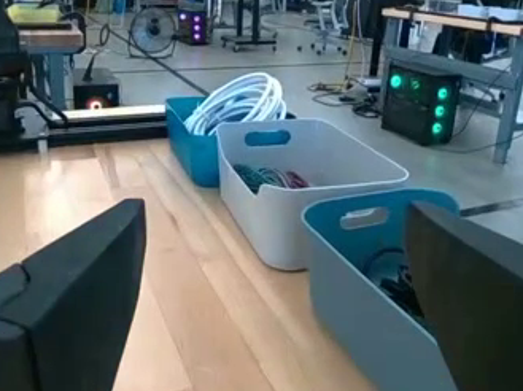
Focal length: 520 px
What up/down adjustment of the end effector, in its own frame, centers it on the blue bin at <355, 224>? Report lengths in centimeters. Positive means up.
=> -16
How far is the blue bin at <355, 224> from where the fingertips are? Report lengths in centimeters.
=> 33
